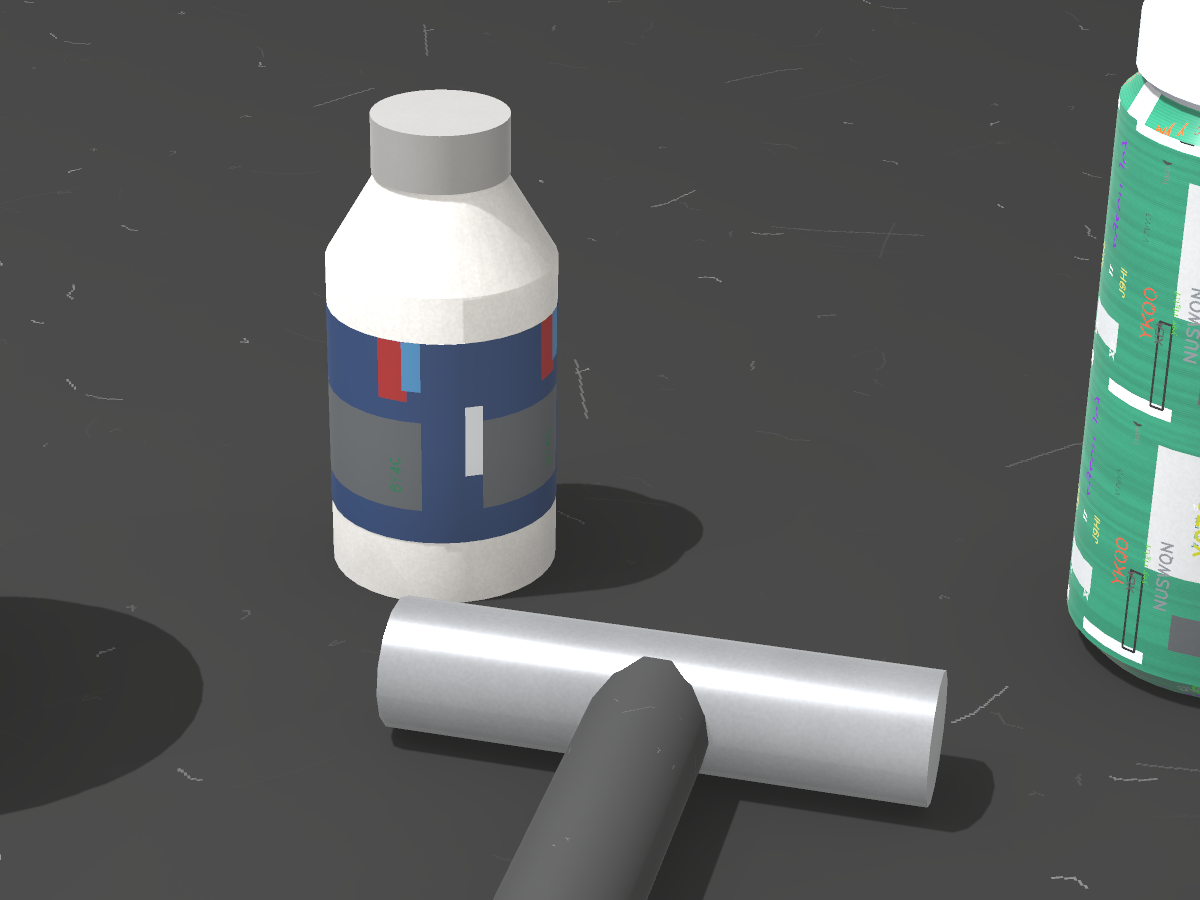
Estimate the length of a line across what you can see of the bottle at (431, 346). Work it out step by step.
Real span ≈ 5.0 cm
Edges: (327, 346), (557, 346)
Span in the image = 557 - 327 = 230 px
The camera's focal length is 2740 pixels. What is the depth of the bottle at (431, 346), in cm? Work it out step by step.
Depth = focal length × real span / span in the image = 2740 × 5.0 / 230 = 59.6 cm
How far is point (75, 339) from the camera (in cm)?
72.9
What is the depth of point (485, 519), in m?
0.597
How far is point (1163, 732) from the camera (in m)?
0.561
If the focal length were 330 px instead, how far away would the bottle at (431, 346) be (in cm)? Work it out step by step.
Depth = focal length × real span / span in the image = 330 × 5.0 / 230 = 7.2 cm
